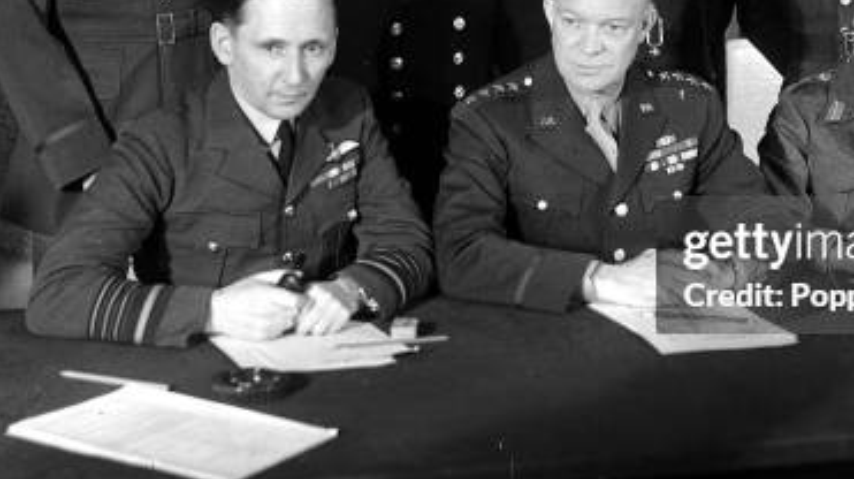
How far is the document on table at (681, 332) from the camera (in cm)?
255.9
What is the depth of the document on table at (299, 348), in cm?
239.8
